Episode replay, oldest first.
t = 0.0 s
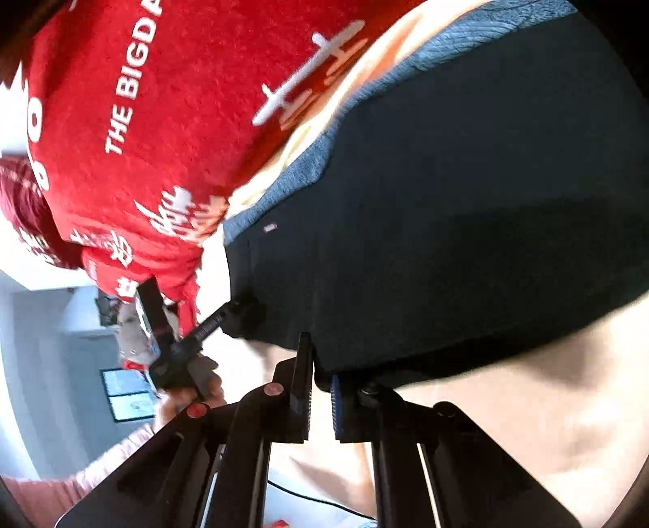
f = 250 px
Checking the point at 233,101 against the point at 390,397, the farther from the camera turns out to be the point at 233,101.
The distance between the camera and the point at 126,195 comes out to 34.8 cm.
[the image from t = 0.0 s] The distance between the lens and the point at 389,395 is 7.6 cm.
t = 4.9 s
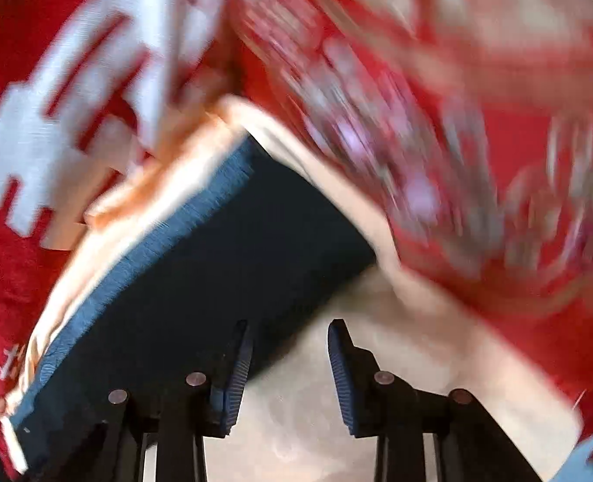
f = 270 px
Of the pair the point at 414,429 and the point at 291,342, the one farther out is the point at 291,342.
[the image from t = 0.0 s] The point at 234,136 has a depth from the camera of 27.6 cm.
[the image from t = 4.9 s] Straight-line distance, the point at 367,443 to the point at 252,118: 26.8 cm.
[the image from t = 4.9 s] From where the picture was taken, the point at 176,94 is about 18.1 cm away.
